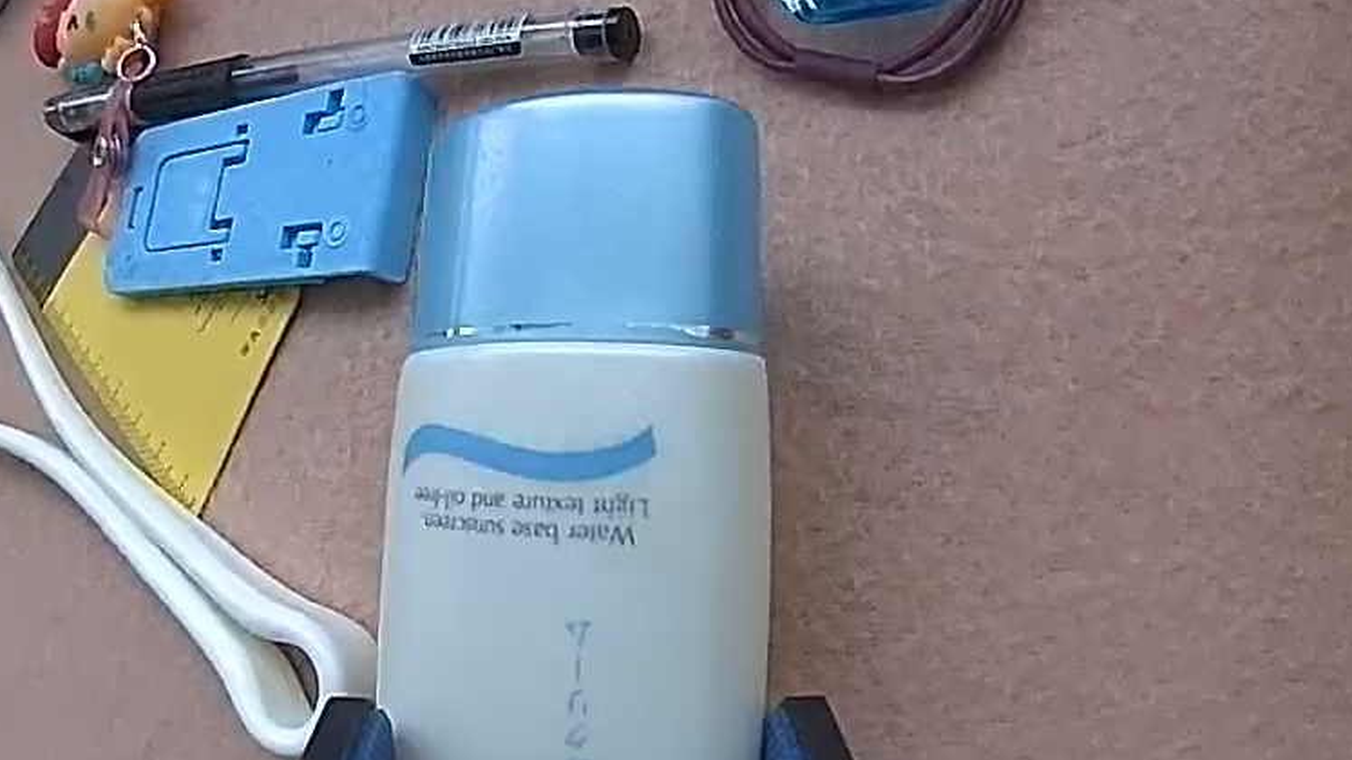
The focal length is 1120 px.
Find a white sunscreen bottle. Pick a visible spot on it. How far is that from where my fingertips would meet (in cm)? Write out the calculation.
Where the fingertips would meet: pixel (579, 748), depth ≈ 12.9 cm
White sunscreen bottle: pixel (569, 683), depth ≈ 10.6 cm
Ahead = object depth - fingertip depth = 10.6 - 12.9 = -2.3 cm
Right of the fingertips ≈ -0.1 cm
Down from the fingertips ≈ -1.3 cm
Straight-line distance = √(ahead² + right² + down²) = √((-2.3)² + (-0.1)² + (-1.3)²) = 2.6 cm
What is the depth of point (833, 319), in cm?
14.4
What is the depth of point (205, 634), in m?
0.180
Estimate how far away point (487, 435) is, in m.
0.111
